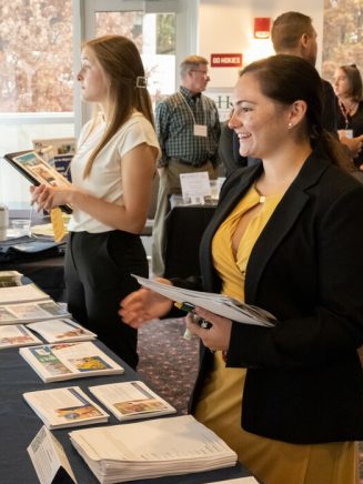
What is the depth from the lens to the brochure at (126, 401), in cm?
171.6
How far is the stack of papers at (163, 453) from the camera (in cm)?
144.3
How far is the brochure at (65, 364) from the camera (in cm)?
198.5
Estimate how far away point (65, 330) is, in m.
2.264
